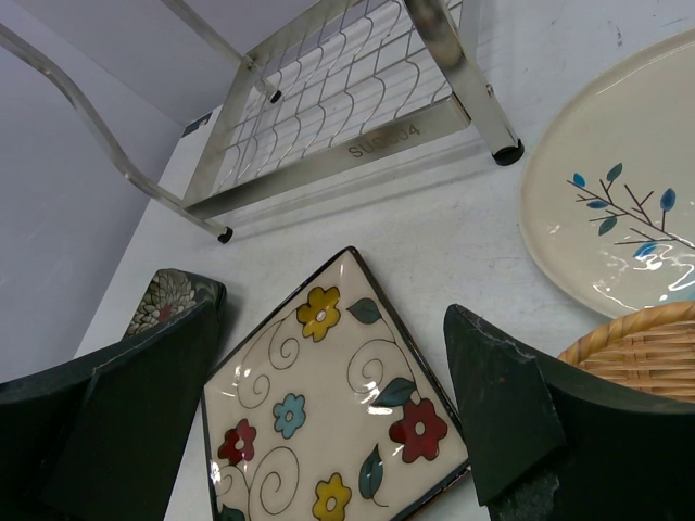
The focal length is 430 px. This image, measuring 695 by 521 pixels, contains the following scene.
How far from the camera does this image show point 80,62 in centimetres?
82.5

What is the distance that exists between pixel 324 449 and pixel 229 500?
0.318 feet

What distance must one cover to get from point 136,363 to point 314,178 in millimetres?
314

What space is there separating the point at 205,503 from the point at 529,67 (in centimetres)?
47.1

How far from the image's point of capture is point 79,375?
8.2 centimetres

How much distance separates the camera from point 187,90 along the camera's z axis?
86.3 centimetres

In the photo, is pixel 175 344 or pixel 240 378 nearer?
pixel 175 344

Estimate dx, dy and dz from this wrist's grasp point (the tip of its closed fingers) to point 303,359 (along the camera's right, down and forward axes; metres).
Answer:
(-0.031, 0.062, 0.210)

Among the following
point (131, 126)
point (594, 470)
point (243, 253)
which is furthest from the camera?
point (131, 126)

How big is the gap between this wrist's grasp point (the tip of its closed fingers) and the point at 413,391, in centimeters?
15.0

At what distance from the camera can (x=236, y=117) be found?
2.032 feet

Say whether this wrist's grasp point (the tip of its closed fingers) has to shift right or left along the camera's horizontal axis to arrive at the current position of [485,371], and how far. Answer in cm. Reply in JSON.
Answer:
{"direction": "right", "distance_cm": 4.1}

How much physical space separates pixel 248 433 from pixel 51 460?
315 millimetres

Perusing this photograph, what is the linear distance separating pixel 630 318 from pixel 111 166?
92.6 centimetres

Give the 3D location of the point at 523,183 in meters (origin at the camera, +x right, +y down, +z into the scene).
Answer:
(0.123, -0.058, 0.296)

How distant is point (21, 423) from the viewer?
0.199 ft

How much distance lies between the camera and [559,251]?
0.860 feet

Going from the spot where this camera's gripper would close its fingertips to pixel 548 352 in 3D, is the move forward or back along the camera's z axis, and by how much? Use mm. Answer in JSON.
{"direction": "forward", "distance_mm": 98}

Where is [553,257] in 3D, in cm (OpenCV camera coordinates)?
(12.8, -0.6, 26.3)

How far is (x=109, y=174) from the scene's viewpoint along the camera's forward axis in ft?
2.80

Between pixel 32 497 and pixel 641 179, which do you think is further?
pixel 641 179

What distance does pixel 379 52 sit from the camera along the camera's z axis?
52.8 centimetres

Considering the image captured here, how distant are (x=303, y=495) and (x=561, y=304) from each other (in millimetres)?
217

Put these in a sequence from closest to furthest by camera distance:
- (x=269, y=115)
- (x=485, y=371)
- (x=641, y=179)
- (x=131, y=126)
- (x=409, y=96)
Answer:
1. (x=485, y=371)
2. (x=641, y=179)
3. (x=409, y=96)
4. (x=269, y=115)
5. (x=131, y=126)

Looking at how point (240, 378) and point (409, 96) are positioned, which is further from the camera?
point (409, 96)

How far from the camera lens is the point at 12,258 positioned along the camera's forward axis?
727 mm

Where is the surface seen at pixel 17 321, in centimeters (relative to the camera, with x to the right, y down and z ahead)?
(-57.0, 9.5, 72.6)
